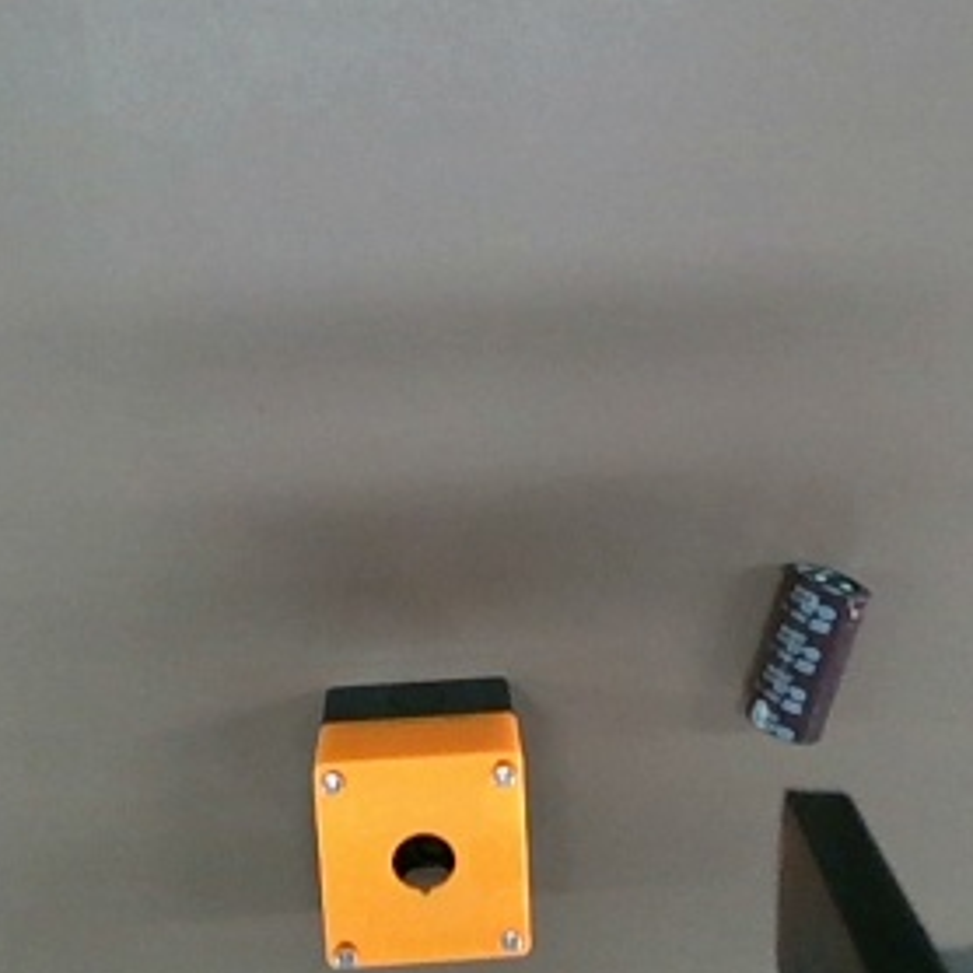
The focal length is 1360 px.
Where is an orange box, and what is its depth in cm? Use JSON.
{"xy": [418, 764], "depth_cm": 46.3}
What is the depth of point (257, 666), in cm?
51.8
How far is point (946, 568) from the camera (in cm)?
52.6
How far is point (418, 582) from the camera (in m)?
0.52
